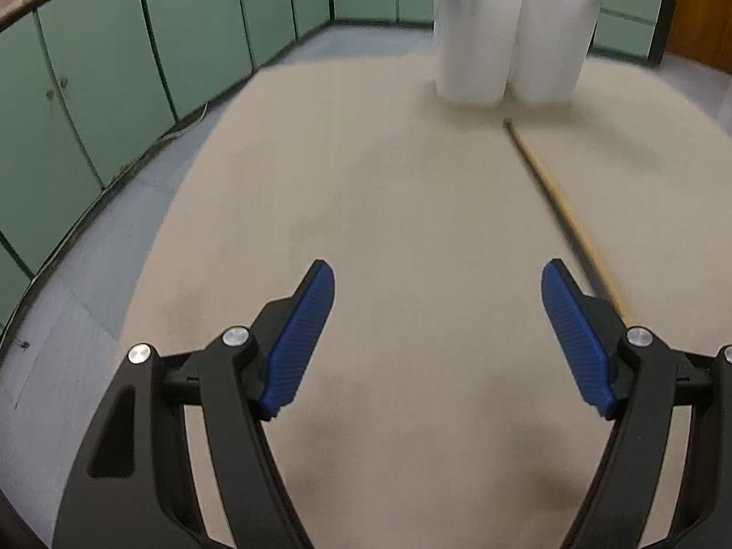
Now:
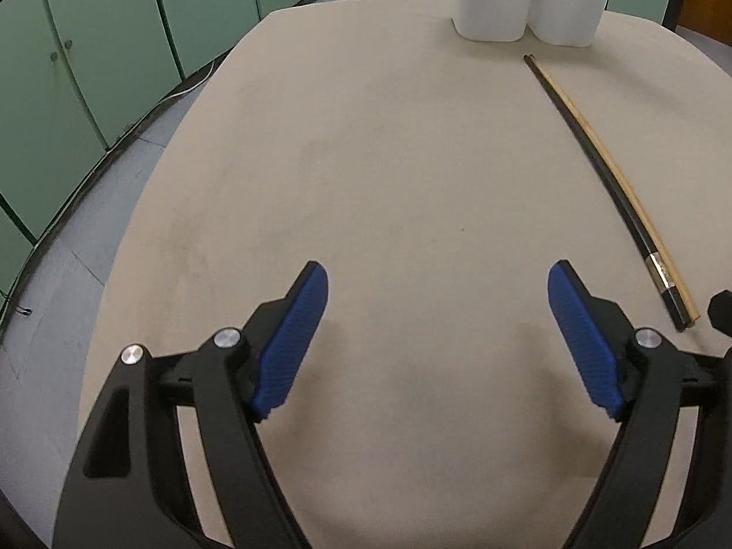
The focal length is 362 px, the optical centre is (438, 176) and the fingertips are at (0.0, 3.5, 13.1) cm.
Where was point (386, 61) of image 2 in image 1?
[370, 135]
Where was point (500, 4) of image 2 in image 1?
[479, 68]
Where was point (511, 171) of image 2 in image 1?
[487, 251]
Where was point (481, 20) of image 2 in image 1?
[461, 84]
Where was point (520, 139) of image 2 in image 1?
[496, 217]
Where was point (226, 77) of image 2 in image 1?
[218, 149]
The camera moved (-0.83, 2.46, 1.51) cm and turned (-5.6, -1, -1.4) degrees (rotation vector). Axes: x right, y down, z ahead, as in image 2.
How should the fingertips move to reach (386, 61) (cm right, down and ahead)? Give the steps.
Match in image 1: (370, 135)
Lens distortion: too large to triangulate
Estimated depth ≈ 26.9 cm
Right of the camera ≈ -4.0 cm
Down from the camera ≈ -9.0 cm
From the fingertips = (right, down, depth) - fingertips = (-4.0, -9.0, 26.9) - (0.0, 3.5, 13.1) = (-4.0, -12.5, 13.8) cm
Between the fingers? no
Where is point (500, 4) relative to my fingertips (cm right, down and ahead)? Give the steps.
Match in image 1: (479, 68)
Lens distortion: too large to triangulate
Estimated depth ≈ 27.5 cm
Right of the camera ≈ 5.2 cm
Down from the camera ≈ -14.4 cm
From the fingertips = (right, down, depth) - fingertips = (5.2, -14.4, 27.5) - (0.0, 3.5, 13.1) = (5.2, -17.9, 14.4) cm
Between the fingers? no
